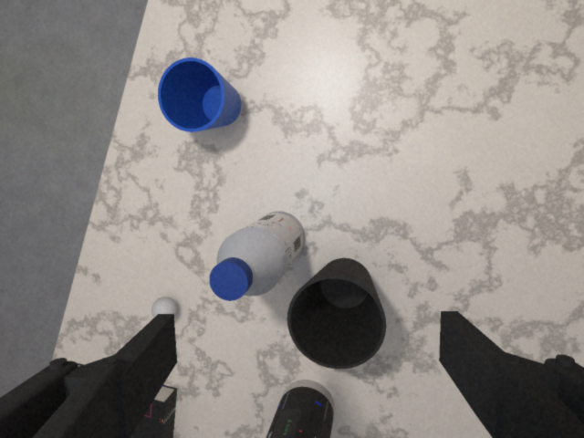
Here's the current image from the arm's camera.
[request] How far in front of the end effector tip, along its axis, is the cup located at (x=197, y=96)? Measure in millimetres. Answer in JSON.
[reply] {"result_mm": 289}
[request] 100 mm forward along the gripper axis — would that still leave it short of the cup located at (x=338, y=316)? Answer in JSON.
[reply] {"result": true}
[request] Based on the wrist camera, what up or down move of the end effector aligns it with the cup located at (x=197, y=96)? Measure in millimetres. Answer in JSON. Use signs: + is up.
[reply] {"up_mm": 138}
